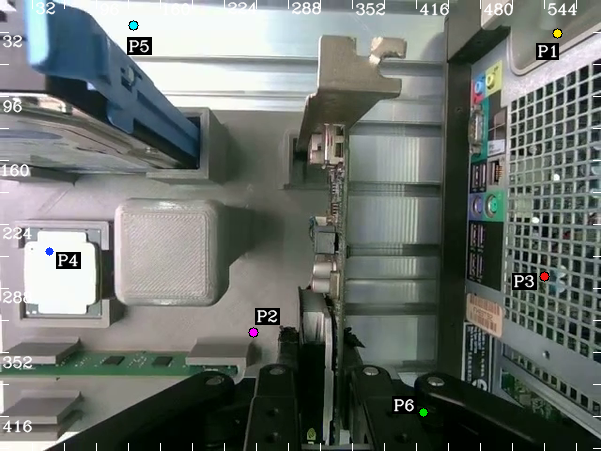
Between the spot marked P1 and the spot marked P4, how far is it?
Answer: 28.8 centimeters
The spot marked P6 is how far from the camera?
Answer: 9.6 centimeters
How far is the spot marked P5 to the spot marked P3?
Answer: 27.3 centimeters
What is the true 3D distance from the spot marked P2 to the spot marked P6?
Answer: 15.8 centimeters
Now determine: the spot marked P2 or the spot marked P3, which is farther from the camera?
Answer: the spot marked P2
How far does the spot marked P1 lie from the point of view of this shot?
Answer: 16.5 centimeters
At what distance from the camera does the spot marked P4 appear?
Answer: 21.7 centimeters
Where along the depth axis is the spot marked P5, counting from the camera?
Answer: 23.5 centimeters
